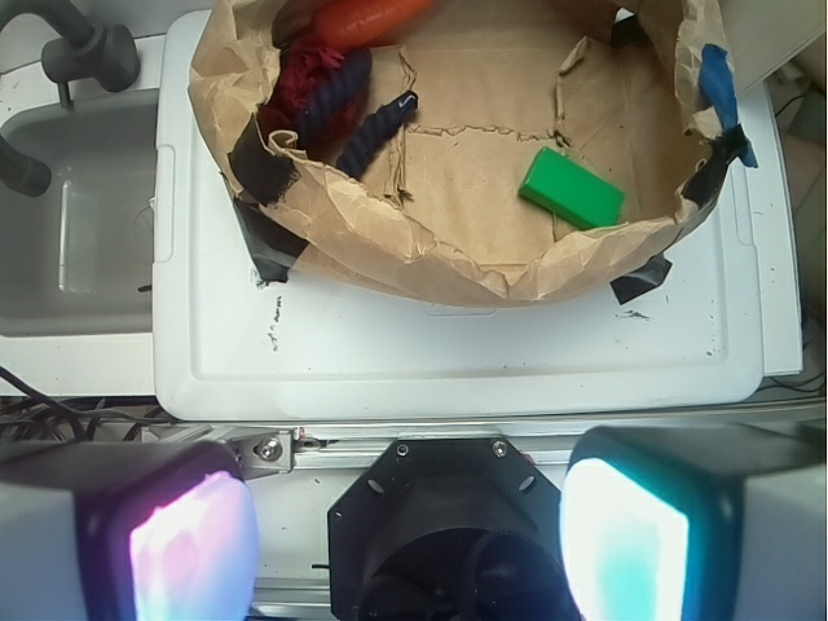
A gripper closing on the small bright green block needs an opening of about 32 millimeters.
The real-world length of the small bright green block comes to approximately 63 millimeters.
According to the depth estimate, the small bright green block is 259 millimeters from the camera.
